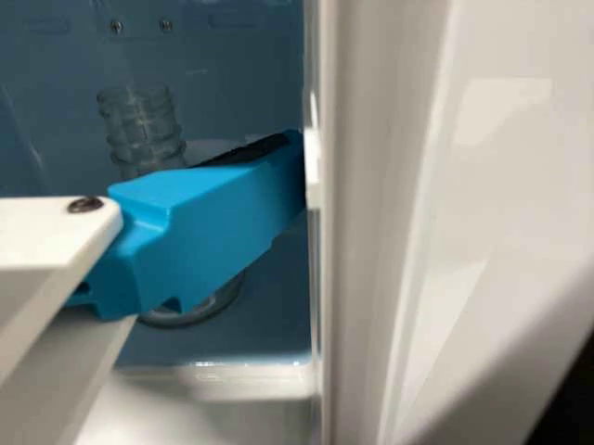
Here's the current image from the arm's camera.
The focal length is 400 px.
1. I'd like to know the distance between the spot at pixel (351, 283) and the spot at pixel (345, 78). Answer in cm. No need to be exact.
Looks like 4 cm.
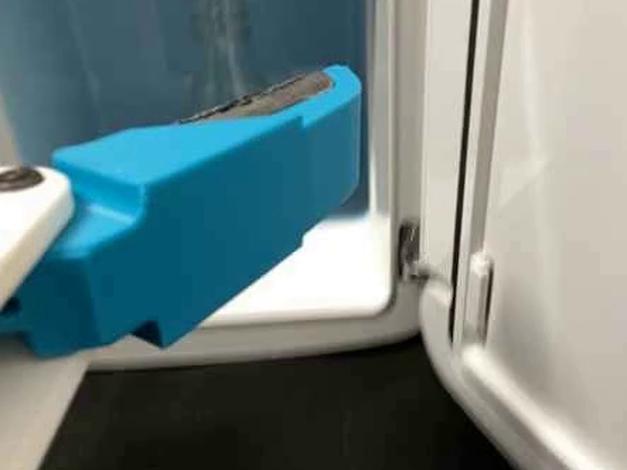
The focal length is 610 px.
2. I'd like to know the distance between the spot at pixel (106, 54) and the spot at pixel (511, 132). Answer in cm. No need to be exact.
Looks like 34 cm.
